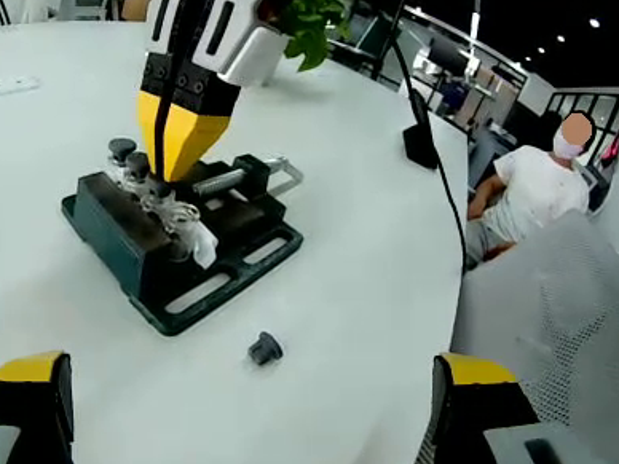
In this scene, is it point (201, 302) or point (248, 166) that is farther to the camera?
point (248, 166)

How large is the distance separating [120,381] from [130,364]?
0.012m

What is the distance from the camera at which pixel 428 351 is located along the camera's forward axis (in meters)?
0.257

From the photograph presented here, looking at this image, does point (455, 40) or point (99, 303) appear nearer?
point (99, 303)

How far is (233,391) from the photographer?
16.6 cm

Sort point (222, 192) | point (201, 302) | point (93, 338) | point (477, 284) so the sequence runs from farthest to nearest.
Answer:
point (477, 284) → point (222, 192) → point (201, 302) → point (93, 338)

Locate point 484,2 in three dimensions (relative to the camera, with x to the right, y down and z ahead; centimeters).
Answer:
(257.9, -300.0, 335.1)

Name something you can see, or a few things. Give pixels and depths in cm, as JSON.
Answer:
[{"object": "green plant", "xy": [316, 3], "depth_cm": 53.2}]

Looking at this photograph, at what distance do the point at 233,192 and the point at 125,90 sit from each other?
1.013 ft

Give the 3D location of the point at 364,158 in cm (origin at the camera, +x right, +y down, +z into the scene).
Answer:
(9.4, -12.1, 55.0)

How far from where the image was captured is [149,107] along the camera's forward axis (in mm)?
157

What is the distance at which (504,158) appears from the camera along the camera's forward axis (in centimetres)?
115.9

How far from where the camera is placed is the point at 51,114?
28.8 centimetres

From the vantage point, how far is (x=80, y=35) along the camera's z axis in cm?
60.4

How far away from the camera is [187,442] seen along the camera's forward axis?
0.132m

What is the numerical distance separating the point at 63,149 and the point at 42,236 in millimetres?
128

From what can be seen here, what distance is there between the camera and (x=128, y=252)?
0.162 m

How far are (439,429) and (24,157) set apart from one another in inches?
13.68
